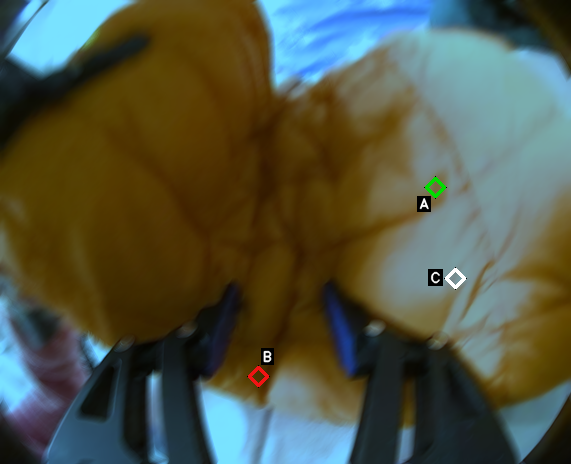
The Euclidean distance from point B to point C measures 9.4 centimetres.
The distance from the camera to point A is 7.7 centimetres.
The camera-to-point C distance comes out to 6.3 centimetres.
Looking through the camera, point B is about 8.6 centimetres away.
